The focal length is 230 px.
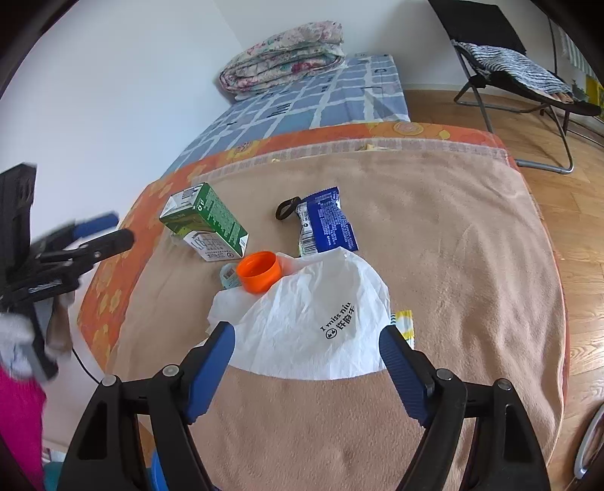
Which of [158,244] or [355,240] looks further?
[158,244]

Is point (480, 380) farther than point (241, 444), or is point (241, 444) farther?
point (241, 444)

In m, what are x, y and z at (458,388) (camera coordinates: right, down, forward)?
(0.055, 0.045, 0.060)

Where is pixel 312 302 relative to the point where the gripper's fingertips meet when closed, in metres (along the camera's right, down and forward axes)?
(0.006, -0.002, 0.071)

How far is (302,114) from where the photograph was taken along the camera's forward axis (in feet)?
1.994

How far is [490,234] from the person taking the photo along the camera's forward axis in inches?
7.70

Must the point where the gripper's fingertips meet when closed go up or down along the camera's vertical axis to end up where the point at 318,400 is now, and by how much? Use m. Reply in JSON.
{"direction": "down", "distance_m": 0.085}

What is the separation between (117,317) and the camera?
380 mm

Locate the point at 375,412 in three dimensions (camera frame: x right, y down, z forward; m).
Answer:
(0.059, 0.125, 0.159)

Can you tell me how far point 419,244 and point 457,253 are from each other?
4.3cm

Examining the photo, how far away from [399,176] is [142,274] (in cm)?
49.2

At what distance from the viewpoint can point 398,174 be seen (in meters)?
0.281

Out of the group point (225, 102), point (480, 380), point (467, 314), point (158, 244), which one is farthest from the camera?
point (225, 102)

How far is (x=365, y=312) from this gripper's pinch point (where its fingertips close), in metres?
0.058

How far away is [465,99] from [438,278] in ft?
4.858

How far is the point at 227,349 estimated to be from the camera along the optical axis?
0.103 meters

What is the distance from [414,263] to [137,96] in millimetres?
1217

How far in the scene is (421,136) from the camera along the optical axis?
1.153 ft

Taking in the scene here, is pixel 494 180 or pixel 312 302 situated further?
pixel 494 180

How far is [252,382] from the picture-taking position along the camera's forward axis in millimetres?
207

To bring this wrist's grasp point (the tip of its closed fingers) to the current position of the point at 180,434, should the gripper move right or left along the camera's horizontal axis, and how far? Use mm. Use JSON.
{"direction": "left", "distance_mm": 36}

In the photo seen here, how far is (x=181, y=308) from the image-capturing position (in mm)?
294

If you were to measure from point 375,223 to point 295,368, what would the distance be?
0.589 feet

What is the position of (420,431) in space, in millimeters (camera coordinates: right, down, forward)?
(96, 138, 136)

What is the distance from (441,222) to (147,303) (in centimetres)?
45.6

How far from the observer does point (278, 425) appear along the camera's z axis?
0.579 ft

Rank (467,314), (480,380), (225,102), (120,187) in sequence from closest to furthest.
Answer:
(480,380) → (467,314) → (120,187) → (225,102)
